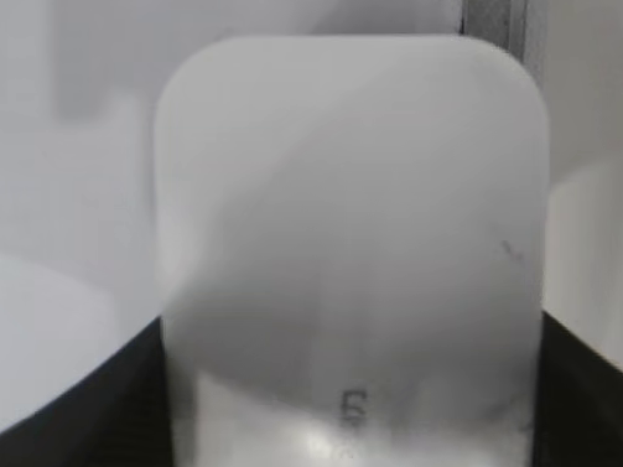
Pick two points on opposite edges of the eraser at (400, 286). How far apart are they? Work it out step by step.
Real span ≈ 6.1 cm
Edge pixels: (161, 286), (541, 286)
Span in pixels = 541 − 161 = 380 px
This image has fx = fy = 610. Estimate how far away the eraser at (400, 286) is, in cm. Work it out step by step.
Distance from the camera = focal length × real span ÷ span in pixels = 610 × 6.1 ÷ 380 = 9.8 cm
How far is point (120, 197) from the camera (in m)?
0.141
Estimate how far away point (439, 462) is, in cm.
9.9
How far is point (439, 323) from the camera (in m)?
0.097
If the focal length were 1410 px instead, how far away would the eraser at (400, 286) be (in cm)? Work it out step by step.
Distance from the camera = focal length × real span ÷ span in pixels = 1410 × 6.1 ÷ 380 = 22.6 cm
